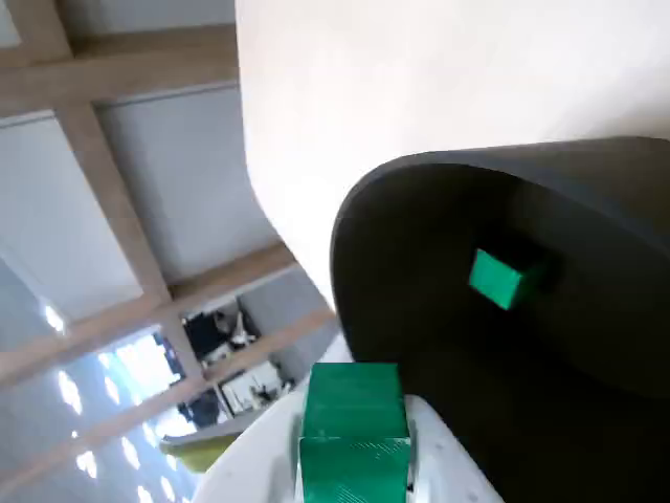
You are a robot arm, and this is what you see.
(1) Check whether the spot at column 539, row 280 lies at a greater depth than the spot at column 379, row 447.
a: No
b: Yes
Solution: b: Yes
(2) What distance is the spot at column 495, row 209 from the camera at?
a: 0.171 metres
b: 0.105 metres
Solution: a: 0.171 metres
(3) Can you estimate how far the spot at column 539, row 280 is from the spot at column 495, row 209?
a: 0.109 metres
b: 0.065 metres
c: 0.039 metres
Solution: c: 0.039 metres
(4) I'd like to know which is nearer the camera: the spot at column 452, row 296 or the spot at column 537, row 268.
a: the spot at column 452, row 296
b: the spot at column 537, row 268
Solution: b: the spot at column 537, row 268
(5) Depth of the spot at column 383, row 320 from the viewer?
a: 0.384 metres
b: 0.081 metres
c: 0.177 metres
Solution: c: 0.177 metres
